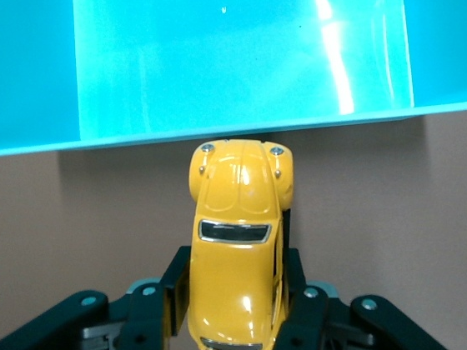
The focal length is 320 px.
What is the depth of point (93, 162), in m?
0.309
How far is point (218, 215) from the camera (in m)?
0.139
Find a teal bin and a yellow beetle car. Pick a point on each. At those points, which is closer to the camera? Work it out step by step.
Teal bin: at (127, 47), depth: about 30.3 cm
Yellow beetle car: at (240, 178), depth: about 14.1 cm
Compare the depths: 14.1 < 30.3
Closer to the camera: yellow beetle car
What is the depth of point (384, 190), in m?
0.255
